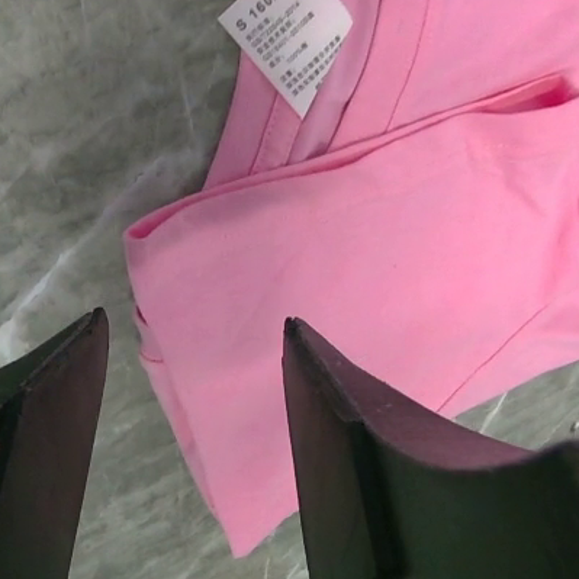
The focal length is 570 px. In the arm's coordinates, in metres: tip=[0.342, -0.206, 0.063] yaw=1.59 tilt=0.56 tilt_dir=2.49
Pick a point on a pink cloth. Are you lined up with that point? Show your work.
Pink cloth: pixel (469, 212)
Spot straight below the gripper: (150, 256)
Offset right in the image ~ 0.130 m
Offset up in the image ~ 0.000 m
Image right, in the arm's axes = (cos(yaw), sin(yaw)) = (cos(1.59), sin(1.59)) = (-0.019, 1.000)
Image up, in the arm's axes = (-sin(yaw), cos(yaw)) = (-1.000, -0.019)
Move = offset right * image right + offset up * image up = 0.130 * (-0.019, 1.000) + 0.000 * (-1.000, -0.019) = (-0.002, 0.130) m
Target = tip + move = (0.342, -0.206) + (-0.002, 0.130) = (0.340, -0.076) m
Distance to move = sqrt((-0.002)**2 + 0.130**2) = 0.130 m
Lined up (within 0.02 m)? 0.130 >= 0.02, so no
